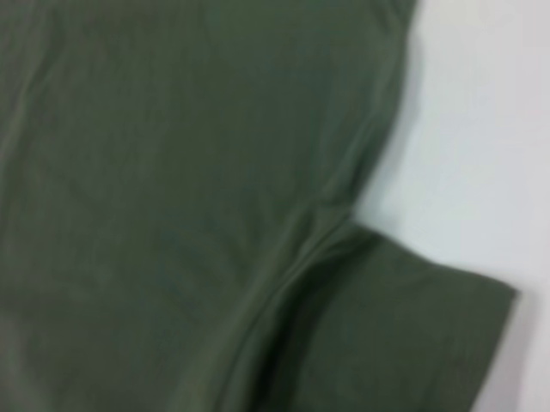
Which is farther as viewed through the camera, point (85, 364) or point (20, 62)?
point (20, 62)

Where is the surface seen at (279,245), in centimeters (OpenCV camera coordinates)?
(0.0, 1.9, 25.7)

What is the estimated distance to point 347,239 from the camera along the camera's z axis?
248 millimetres

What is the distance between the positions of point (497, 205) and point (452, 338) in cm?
6.5

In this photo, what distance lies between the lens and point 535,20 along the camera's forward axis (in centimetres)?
27.4

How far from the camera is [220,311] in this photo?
0.832 feet

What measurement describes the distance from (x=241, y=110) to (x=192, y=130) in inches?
1.29

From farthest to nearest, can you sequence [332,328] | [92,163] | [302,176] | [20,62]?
[20,62]
[92,163]
[302,176]
[332,328]

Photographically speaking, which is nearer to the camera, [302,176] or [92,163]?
[302,176]

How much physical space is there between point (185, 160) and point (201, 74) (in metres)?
0.06

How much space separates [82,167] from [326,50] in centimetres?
16.7

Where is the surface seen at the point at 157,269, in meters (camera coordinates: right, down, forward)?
(-0.065, 0.033, 0.278)

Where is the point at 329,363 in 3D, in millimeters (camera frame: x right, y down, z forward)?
(22, 69, 231)

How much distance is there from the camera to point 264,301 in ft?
0.79

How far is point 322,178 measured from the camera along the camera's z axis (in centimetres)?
26.8

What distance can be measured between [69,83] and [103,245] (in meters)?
0.14

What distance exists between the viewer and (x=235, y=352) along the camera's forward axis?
23.4cm

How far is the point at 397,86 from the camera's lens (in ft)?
0.91

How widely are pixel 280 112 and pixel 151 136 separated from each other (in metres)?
0.08

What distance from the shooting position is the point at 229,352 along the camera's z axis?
0.24m

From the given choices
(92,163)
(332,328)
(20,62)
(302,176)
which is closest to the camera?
(332,328)

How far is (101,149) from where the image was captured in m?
0.33

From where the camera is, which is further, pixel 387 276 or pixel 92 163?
pixel 92 163
